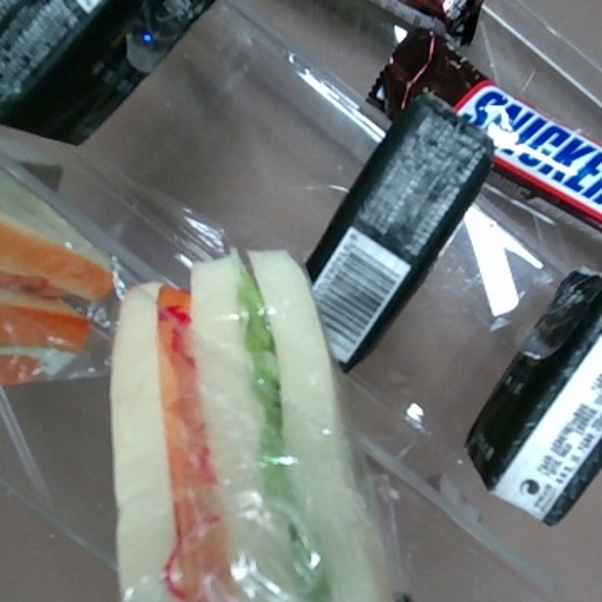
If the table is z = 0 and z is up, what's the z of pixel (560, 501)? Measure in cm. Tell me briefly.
Pixel (560, 501) is 13.9 centimetres above the table.
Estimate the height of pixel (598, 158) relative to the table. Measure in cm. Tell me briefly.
Pixel (598, 158) is 4.9 centimetres above the table.
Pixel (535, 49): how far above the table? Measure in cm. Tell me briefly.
Measured up from the table, pixel (535, 49) is at 0.0 centimetres.
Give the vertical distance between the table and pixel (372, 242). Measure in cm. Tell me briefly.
Pixel (372, 242) is 14.0 centimetres above the table.
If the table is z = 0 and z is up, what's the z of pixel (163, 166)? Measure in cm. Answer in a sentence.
Relative to the table, the height of pixel (163, 166) is 0.0 centimetres.
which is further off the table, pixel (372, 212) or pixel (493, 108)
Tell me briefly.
Of pixel (372, 212) and pixel (493, 108), pixel (372, 212) is higher.
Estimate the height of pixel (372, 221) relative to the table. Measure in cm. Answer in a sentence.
Relative to the table, the height of pixel (372, 221) is 14.1 centimetres.
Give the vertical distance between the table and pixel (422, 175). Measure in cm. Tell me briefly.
Pixel (422, 175) is 14.1 centimetres above the table.
